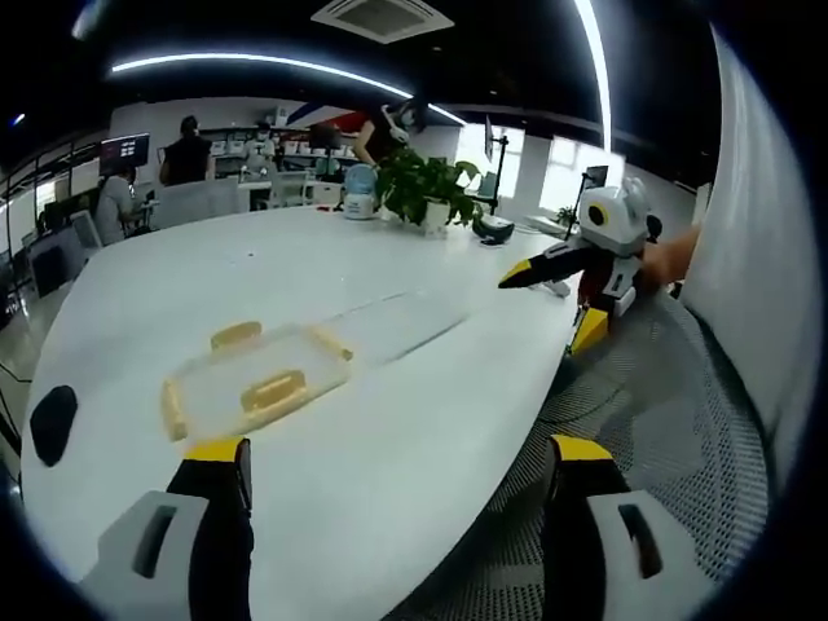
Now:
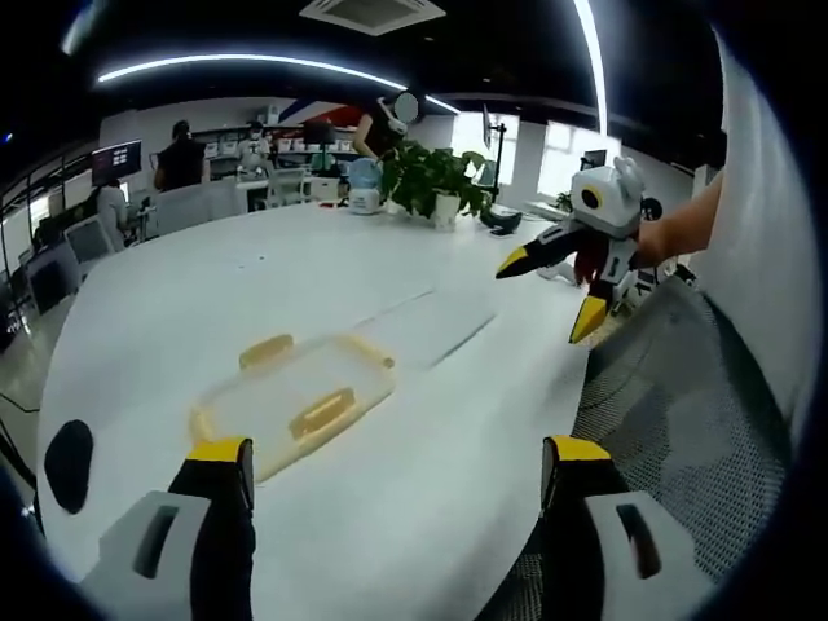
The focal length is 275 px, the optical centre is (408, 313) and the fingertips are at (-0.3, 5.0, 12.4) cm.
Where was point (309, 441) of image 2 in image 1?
[259, 416]
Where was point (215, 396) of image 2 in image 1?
[186, 372]
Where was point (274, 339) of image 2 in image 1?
[244, 325]
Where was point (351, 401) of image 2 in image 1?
[301, 384]
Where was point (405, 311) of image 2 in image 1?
[375, 310]
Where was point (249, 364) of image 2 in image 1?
[220, 344]
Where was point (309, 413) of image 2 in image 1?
[260, 389]
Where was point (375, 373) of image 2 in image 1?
[332, 363]
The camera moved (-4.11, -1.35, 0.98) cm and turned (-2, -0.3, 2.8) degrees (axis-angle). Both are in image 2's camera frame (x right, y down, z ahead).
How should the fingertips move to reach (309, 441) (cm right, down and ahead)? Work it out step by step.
Match in image 1: (259, 416)
Lens distortion: too large to triangulate
Depth ≈ 18.0 cm
Right of the camera ≈ -7.3 cm
Down from the camera ≈ 9.6 cm
From the fingertips = (right, down, depth) − fingertips = (-7.3, 9.6, 18.0) − (-0.3, 5.0, 12.4) = (-7.0, 4.6, 5.6) cm
Between the fingers? no
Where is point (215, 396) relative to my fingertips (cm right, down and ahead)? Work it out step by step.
Match in image 1: (186, 372)
Lens distortion: too large to triangulate
Depth ≈ 20.5 cm
Right of the camera ≈ -18.3 cm
Down from the camera ≈ 7.9 cm
From the fingertips = (right, down, depth) − fingertips = (-18.3, 7.9, 20.5) − (-0.3, 5.0, 12.4) = (-18.0, 2.9, 8.1) cm
Between the fingers? no
